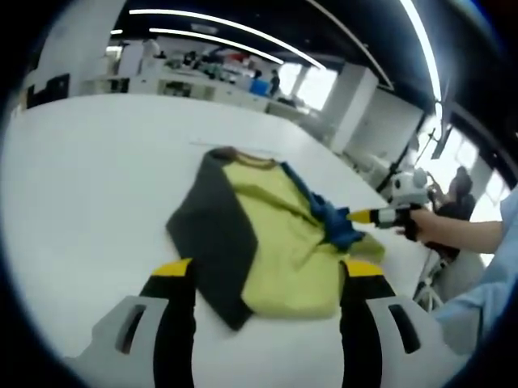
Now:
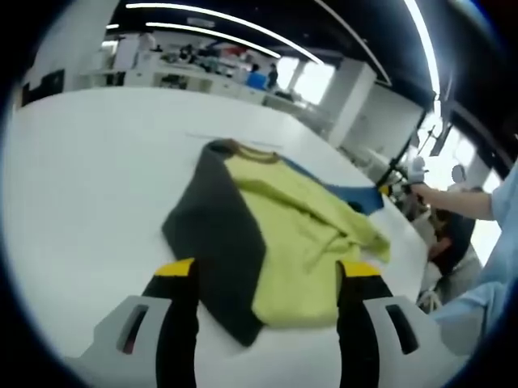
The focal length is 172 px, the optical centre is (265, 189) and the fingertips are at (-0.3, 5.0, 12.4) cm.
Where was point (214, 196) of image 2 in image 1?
[213, 199]
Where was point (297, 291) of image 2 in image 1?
[285, 285]
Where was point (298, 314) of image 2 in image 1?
[286, 306]
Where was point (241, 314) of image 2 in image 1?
[232, 302]
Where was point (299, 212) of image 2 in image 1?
[291, 214]
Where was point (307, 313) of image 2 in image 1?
[294, 305]
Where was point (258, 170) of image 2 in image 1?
[255, 175]
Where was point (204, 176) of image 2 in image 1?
[204, 181]
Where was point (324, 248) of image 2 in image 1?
[313, 248]
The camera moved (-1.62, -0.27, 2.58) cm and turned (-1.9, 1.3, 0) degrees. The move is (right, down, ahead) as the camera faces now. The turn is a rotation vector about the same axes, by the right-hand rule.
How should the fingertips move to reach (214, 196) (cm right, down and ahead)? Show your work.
In image 1: (213, 199)
Lens distortion: small
Corrected for the turn = (213, 199) rotated by (1.9, -1.3, 0) degrees = (209, 193)
Parallax in x = 209 - 214 = -5 px, too small to triangulate
Depth by eye ≈ 23.3 cm
Right of the camera ≈ -7.1 cm
Down from the camera ≈ 0.9 cm
Offset = (right, down, depth) - fingertips = (-7.1, 0.9, 23.3) - (-0.3, 5.0, 12.4) = (-6.8, -4.1, 10.9) cm
If I closed now, would that point be between the fingertips? no
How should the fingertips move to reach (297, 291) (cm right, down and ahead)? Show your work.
In image 1: (285, 285)
Lens distortion: too large to triangulate
Depth by eye ≈ 17.0 cm
Right of the camera ≈ 3.6 cm
Down from the camera ≈ 11.7 cm
Offset = (right, down, depth) - fingertips = (3.6, 11.7, 17.0) - (-0.3, 5.0, 12.4) = (3.9, 6.7, 4.6) cm
If I closed now, would that point be between the fingertips? no
